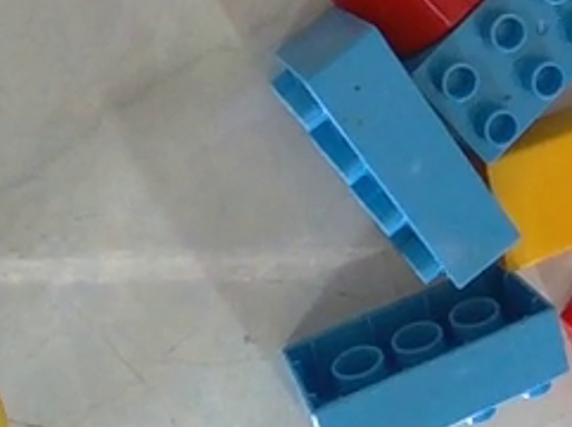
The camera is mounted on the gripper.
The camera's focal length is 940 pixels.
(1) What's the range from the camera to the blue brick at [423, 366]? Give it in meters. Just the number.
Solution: 0.217
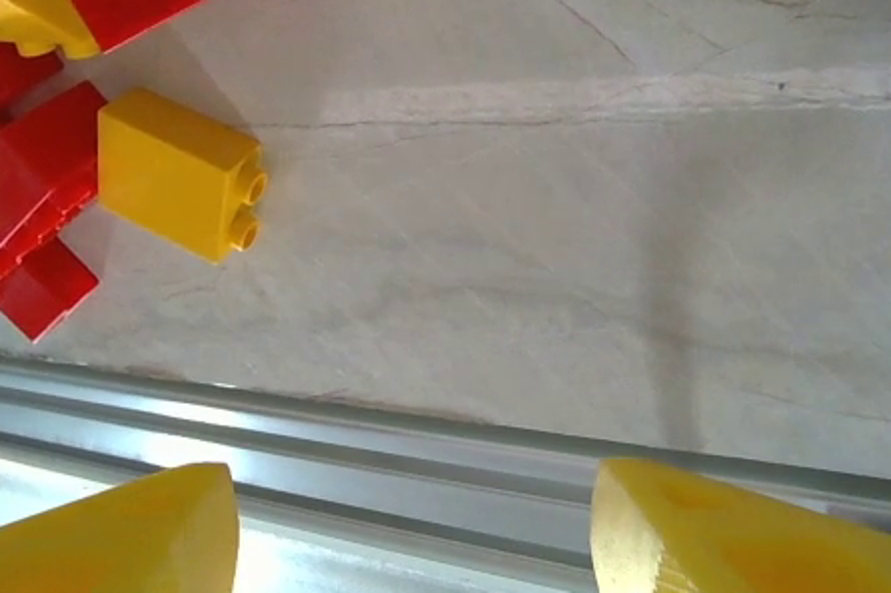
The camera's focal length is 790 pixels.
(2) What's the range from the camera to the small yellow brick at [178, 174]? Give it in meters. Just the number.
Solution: 0.194
